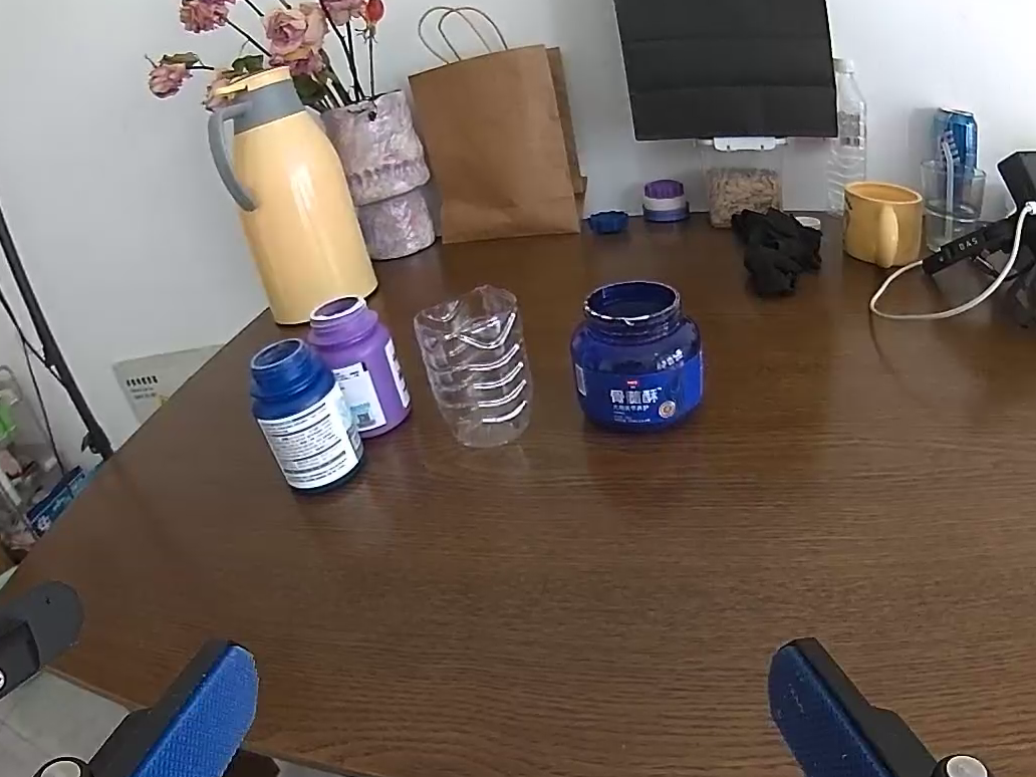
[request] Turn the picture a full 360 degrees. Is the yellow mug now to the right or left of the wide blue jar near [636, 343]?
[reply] right
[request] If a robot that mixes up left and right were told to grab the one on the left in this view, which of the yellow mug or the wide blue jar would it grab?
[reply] the yellow mug
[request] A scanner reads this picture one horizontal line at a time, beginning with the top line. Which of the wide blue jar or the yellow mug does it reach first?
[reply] the yellow mug
